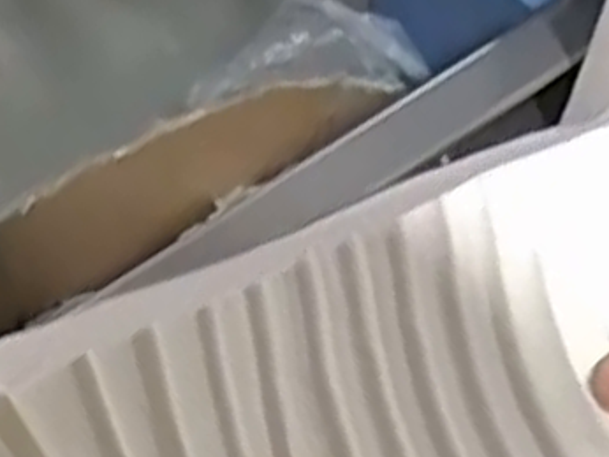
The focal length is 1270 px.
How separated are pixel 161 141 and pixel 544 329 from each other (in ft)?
1.739

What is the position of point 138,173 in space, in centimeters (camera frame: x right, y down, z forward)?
(-11.5, -3.8, 87.7)

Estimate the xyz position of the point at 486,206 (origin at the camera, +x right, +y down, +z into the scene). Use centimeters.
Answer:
(5.2, -0.6, 36.8)

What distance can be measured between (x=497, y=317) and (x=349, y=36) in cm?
56.3

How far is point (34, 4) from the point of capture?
1.749m

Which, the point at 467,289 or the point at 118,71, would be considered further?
the point at 118,71

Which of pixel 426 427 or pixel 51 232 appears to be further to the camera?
pixel 51 232

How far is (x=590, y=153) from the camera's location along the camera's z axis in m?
0.382

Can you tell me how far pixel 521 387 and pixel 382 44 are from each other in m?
0.563

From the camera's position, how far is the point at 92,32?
69.78 inches

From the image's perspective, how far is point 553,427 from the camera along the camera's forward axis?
0.374 metres

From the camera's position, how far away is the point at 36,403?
0.325m

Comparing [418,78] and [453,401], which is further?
[418,78]

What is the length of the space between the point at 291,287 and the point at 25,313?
623 millimetres

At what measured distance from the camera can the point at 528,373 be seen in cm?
37.3

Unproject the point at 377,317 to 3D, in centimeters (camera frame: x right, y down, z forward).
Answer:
(2.1, 2.5, 36.0)

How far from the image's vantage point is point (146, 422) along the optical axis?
334 millimetres

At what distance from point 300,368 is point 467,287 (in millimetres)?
56

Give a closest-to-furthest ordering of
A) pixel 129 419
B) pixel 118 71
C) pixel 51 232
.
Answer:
pixel 129 419, pixel 51 232, pixel 118 71

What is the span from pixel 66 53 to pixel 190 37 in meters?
0.176

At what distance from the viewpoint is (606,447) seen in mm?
378

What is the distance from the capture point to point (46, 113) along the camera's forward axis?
1762 millimetres

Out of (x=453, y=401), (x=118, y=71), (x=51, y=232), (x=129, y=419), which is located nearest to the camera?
(x=129, y=419)
